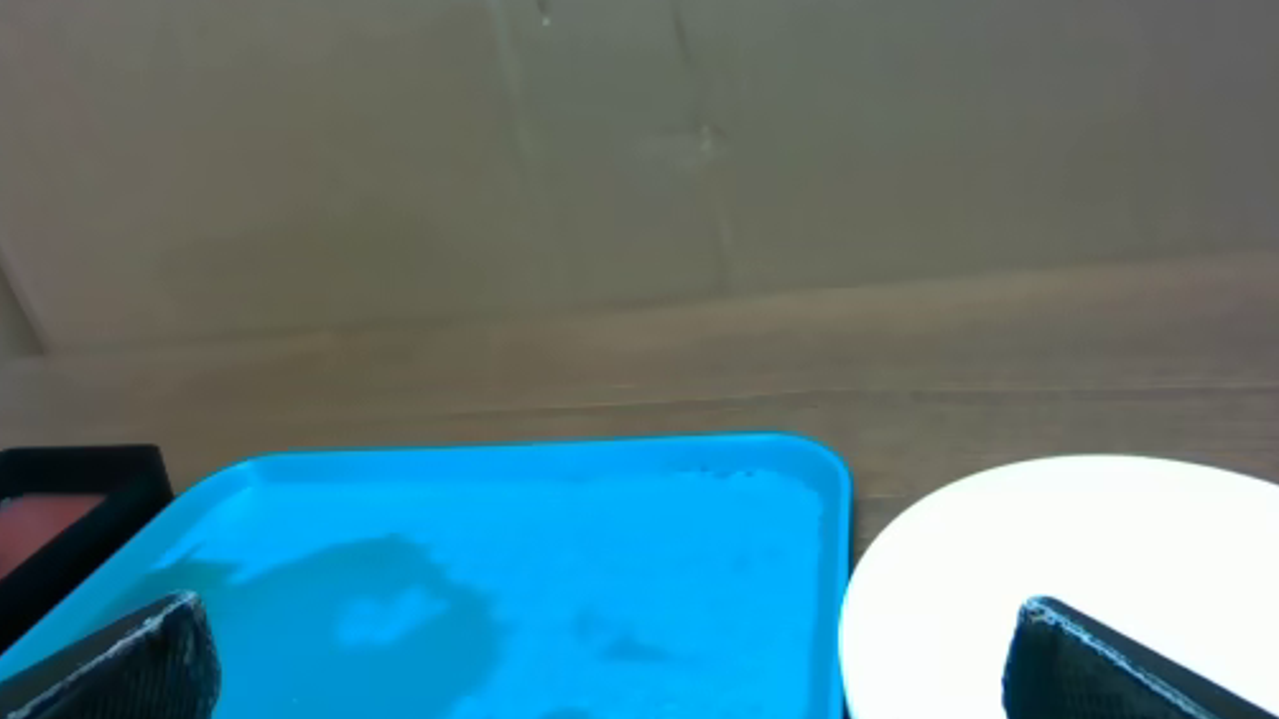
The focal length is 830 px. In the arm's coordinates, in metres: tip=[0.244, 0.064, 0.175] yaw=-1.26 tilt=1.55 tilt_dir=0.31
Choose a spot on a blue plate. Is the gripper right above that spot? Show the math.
Blue plate: pixel (521, 618)
Spot straight below the gripper: below the picture
Offset right in the picture ≈ -0.084 m
Offset up in the picture ≈ 0.207 m
Picture right, in the arm's axes = (cos(yaw), sin(yaw)) = (cos(-1.26), sin(-1.26)) = (0.306, -0.952)
Picture up, in the arm's axes = (-sin(yaw), cos(yaw)) = (0.952, 0.306)
Move = offset right × picture right + offset up × picture up = -0.084 × (0.306, -0.952) + 0.207 × (0.952, 0.306) = (0.171, 0.143) m
New position = tip + move = (0.244, 0.064) + (0.171, 0.143) = (0.415, 0.207) m
Distance to move = √(0.171² + 0.143²) = 0.223 m
Lined up (within 0.02 m)? 0.223 ≥ 0.02, so no
